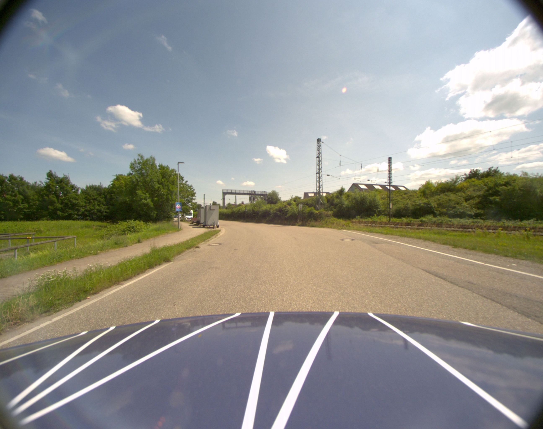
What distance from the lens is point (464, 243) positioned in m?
9.56

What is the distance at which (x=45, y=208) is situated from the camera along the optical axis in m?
35.1

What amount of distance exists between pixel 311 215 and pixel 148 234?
15731 mm

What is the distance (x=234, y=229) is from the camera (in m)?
20.6

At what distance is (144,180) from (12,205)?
107ft

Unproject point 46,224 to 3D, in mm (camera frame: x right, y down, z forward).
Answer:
(-29367, 1068, 24748)

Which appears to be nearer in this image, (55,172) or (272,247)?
(272,247)

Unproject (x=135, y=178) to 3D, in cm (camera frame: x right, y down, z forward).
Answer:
(-1728, -485, 2409)

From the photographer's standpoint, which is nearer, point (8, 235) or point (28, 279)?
point (28, 279)

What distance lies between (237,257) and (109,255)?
6200 millimetres

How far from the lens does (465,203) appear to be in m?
27.4

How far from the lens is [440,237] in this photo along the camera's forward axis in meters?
12.5

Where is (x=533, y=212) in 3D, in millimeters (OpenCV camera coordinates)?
(29722, -486, 21730)

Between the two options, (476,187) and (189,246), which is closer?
(189,246)

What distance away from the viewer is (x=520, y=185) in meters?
22.8

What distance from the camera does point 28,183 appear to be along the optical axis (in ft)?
124

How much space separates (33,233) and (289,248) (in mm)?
23787

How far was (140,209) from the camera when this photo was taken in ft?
81.8

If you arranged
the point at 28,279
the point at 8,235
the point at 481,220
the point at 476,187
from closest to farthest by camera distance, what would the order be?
the point at 28,279, the point at 8,235, the point at 481,220, the point at 476,187

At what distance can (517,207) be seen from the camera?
73.8ft

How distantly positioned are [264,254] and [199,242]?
5470 millimetres

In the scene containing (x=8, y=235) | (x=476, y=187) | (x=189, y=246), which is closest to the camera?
(x=189, y=246)

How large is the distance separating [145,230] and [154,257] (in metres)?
13.6
